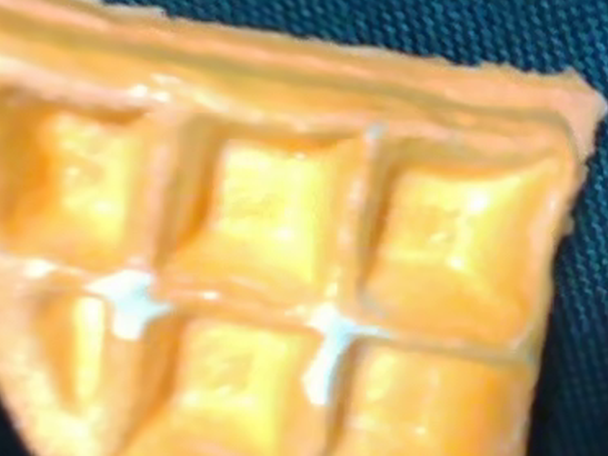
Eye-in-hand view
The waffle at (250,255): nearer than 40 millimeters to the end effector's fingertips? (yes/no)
Yes.
